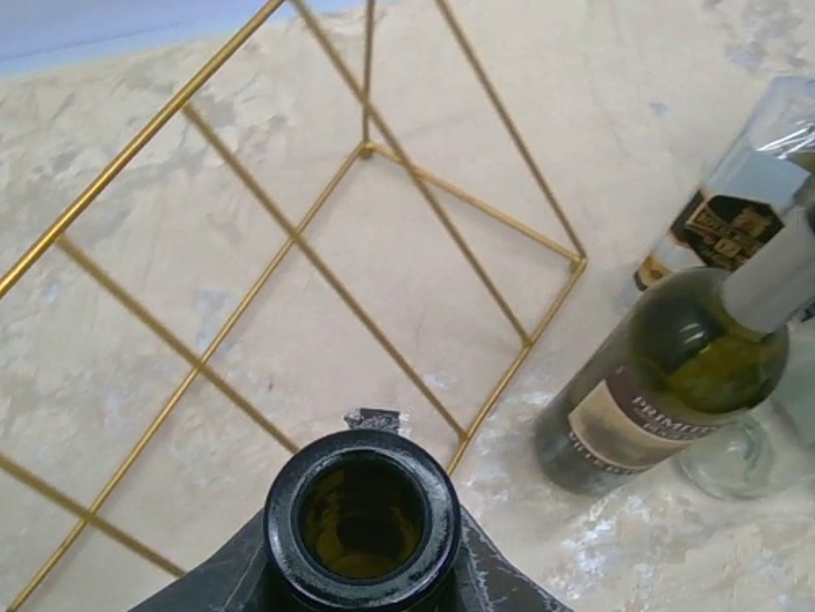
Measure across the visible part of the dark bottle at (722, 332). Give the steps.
Real size ~ 6.6 cm
Endpoints: (687, 272), (762, 400)
Apparent size = sqrt((762 - 687)**2 + (400 - 272)**2) = 148 px
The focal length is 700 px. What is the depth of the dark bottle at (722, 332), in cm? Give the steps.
Distance = focal length * real size / apparent size = 700 * 6.6 / 148 = 31.2 cm
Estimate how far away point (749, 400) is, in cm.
30.9
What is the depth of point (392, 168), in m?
0.561
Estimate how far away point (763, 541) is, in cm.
48.4
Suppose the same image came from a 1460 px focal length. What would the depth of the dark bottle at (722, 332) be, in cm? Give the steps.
Distance = focal length * real size / apparent size = 1460 * 6.6 / 148 = 65.1 cm
